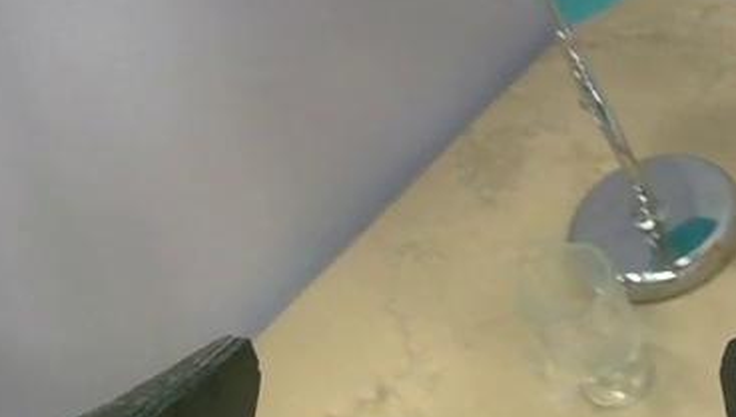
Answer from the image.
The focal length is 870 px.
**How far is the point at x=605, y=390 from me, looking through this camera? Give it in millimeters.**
Close to 603 millimeters.

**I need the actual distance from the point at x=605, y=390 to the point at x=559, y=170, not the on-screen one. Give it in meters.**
~0.263 meters

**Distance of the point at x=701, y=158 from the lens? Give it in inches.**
The depth is 28.4 inches.

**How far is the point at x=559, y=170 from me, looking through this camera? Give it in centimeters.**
About 80.6 centimeters.

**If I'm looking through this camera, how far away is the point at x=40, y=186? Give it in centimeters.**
Somewhere near 77.0 centimeters.

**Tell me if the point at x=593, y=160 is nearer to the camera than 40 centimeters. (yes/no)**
No

